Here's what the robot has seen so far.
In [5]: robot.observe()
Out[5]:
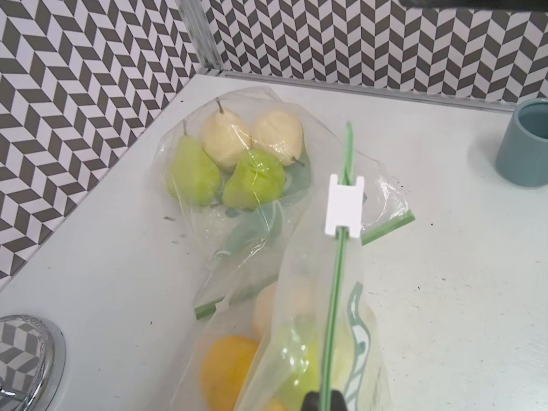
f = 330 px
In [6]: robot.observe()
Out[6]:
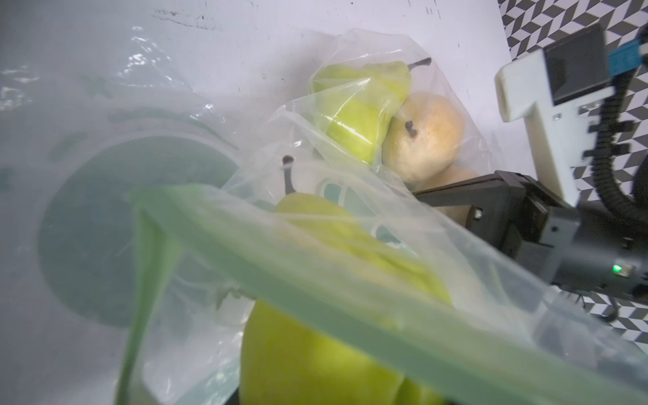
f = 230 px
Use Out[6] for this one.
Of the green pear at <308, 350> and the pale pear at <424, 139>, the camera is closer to the green pear.
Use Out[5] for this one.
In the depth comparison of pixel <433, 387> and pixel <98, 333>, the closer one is pixel <433, 387>.
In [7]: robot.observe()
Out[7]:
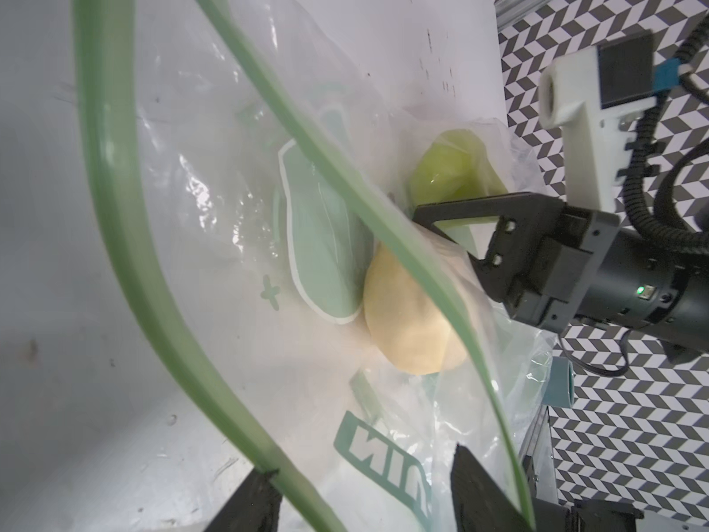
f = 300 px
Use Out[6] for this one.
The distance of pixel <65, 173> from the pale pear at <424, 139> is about 0.23 m.
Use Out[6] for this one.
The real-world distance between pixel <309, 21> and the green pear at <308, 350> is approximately 0.26 m.
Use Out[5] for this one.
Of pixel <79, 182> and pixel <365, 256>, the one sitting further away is pixel <79, 182>.
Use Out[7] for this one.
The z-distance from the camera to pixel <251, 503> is 0.06 m.
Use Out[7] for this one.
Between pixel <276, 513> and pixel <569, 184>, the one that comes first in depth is pixel <276, 513>.
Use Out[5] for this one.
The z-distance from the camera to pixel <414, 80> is 0.55 m.
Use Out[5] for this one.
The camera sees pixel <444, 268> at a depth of 0.35 m.
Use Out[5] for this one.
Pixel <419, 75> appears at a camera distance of 0.54 m.
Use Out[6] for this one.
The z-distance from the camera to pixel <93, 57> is 0.13 m.
